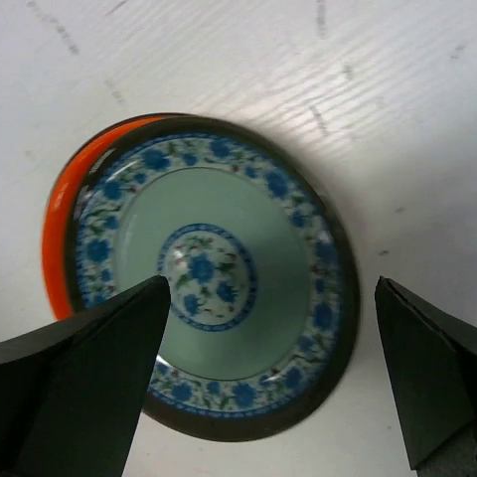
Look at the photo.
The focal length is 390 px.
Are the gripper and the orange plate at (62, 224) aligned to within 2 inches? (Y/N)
N.
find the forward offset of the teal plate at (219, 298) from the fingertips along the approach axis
0.7 inches.
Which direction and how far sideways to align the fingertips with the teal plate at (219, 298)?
1.1 inches to the left.
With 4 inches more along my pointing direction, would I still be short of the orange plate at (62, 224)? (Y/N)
N.
